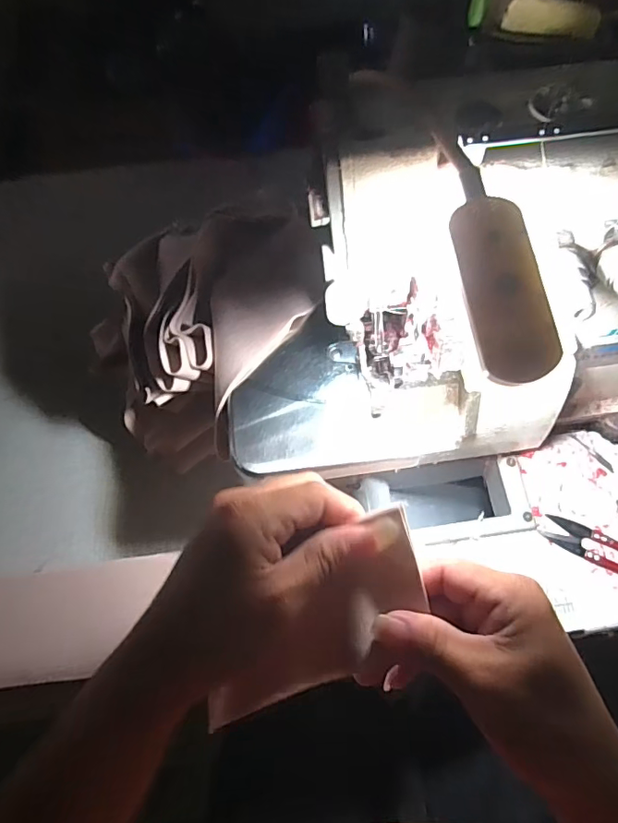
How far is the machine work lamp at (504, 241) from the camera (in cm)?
21.2
